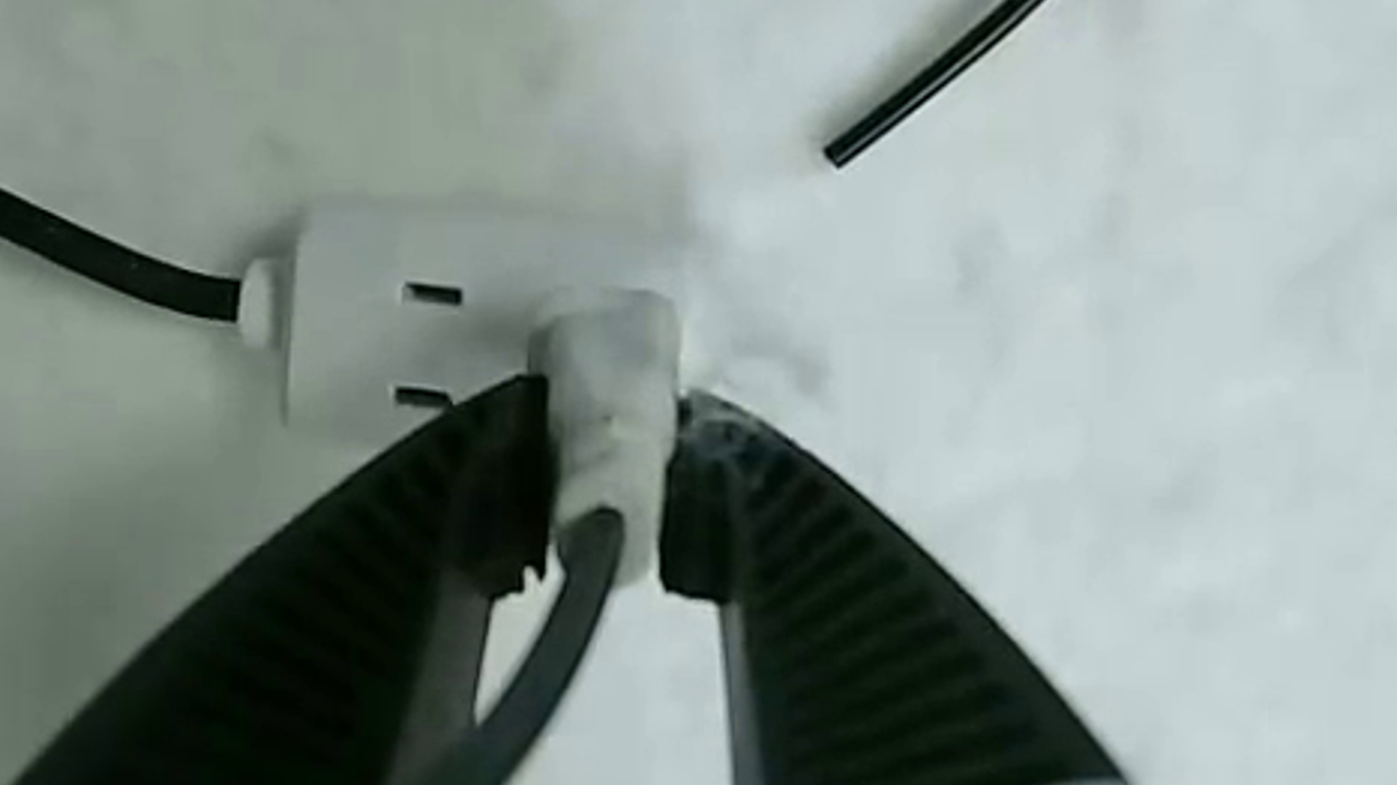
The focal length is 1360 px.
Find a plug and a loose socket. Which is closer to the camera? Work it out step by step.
Plug: pixel (607, 364), depth ≈ 13.1 cm
Loose socket: pixel (394, 325), depth ≈ 16.3 cm
Depths: 13.1 < 16.3
Closer to the camera: plug
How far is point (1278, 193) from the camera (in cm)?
15.9
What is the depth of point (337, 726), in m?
0.09
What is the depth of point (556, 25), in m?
0.17
